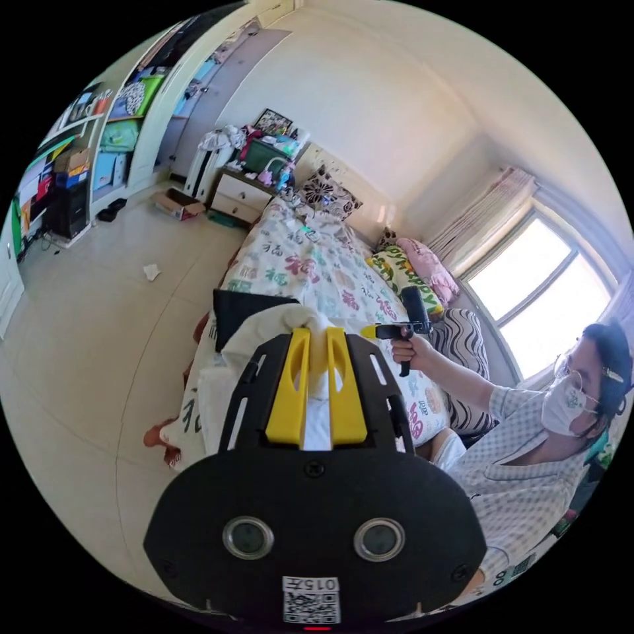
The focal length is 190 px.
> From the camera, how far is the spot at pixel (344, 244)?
It's about 1.951 metres away.
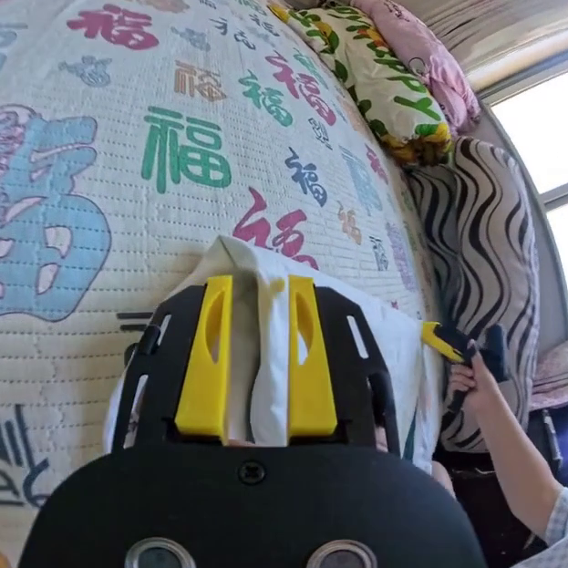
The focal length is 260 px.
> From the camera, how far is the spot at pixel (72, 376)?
It's about 0.140 metres away.
